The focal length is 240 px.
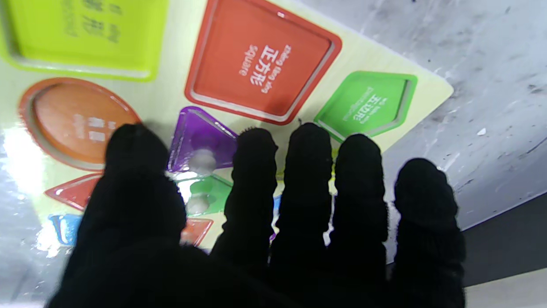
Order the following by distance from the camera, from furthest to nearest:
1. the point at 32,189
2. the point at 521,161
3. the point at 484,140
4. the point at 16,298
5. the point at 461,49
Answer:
1. the point at 16,298
2. the point at 521,161
3. the point at 484,140
4. the point at 32,189
5. the point at 461,49

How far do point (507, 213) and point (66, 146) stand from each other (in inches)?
17.42

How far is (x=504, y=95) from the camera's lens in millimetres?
139

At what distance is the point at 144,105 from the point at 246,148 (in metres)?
0.046

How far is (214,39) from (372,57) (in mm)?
63

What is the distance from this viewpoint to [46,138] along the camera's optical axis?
0.108 meters

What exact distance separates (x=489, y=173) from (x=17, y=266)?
457mm

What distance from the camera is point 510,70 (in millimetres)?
123

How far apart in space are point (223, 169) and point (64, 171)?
8.1 centimetres

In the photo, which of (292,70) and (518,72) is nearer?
(292,70)

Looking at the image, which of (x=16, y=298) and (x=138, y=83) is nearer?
(x=138, y=83)

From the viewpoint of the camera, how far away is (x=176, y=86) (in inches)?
3.83

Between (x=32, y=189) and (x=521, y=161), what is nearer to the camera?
(x=32, y=189)

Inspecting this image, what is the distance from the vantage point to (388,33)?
94mm

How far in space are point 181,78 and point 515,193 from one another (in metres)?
0.368

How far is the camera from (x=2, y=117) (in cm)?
9.7

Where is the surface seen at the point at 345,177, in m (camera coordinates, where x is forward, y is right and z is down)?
(0.104, 0.031, 0.010)

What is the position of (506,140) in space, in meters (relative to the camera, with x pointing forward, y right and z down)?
(0.181, 0.179, -0.010)

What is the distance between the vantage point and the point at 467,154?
0.625ft

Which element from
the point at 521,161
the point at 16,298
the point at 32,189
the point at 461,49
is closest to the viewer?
the point at 461,49

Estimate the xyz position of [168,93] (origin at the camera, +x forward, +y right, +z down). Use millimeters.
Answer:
(99, -43, -25)

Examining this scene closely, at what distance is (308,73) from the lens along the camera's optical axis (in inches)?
3.97

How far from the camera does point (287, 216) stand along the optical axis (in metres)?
0.105
